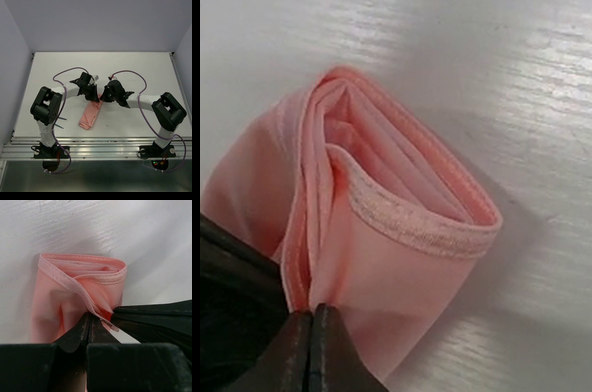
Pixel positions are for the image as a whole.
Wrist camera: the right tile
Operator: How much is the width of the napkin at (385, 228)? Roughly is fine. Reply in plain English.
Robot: I'd say 7cm.
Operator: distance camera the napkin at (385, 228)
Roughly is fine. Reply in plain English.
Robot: The napkin at (385, 228) sits about 14cm away.
